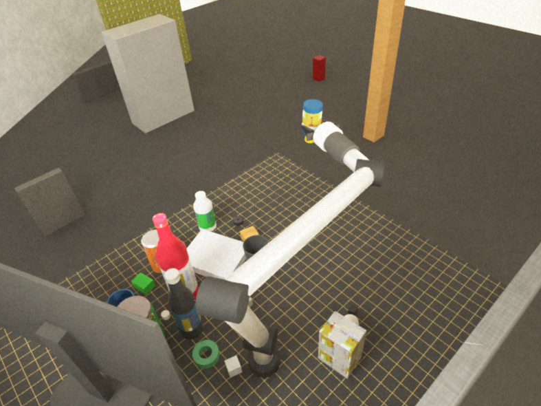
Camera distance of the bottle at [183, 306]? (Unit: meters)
About 0.915m.
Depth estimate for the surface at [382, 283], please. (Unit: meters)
Maybe 1.099m.
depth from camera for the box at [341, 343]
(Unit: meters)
Approximately 0.845m.
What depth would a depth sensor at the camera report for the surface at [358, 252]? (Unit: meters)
Around 1.182m.
